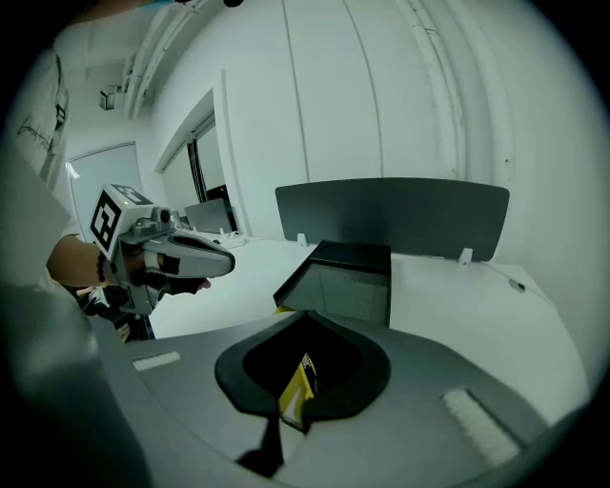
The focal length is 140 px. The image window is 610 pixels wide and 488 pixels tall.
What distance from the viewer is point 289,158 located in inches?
23.24

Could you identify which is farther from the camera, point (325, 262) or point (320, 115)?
point (320, 115)

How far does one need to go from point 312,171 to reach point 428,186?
43.4 centimetres

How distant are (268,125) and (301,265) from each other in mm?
665

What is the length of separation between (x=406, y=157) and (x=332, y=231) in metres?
0.375

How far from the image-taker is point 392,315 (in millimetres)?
256

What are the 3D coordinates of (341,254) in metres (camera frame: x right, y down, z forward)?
(0.091, 0.033, 0.362)

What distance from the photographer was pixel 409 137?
0.361 meters

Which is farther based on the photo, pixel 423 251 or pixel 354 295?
pixel 423 251

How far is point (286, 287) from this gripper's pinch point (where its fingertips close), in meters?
0.193

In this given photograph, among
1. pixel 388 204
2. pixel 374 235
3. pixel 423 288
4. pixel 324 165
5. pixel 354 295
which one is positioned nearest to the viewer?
pixel 354 295

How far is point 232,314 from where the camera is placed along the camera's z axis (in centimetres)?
31.3

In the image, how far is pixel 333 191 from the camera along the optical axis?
447 mm

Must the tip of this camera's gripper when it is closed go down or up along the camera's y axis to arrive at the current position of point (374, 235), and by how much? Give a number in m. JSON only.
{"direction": "up", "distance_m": 0.073}

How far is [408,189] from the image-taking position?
0.338 m

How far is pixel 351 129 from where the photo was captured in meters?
0.436

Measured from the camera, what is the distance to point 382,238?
1.451ft

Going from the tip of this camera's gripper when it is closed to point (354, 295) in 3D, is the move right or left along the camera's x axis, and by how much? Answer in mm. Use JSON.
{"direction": "right", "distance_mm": 97}

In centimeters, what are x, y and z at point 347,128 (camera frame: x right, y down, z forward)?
(15.2, -41.9, 44.0)

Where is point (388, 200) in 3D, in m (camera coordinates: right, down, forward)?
(0.240, -0.121, 0.380)

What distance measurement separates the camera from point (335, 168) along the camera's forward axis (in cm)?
52.9

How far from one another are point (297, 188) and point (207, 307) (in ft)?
1.569

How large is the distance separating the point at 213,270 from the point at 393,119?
0.636 metres

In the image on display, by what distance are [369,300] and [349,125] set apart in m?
0.569

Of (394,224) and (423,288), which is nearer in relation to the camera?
(423,288)

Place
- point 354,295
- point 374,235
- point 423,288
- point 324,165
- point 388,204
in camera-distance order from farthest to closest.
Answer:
point 324,165 → point 374,235 → point 388,204 → point 423,288 → point 354,295

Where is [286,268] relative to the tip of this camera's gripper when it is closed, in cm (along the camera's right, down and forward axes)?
(-5.9, 3.6, 37.0)
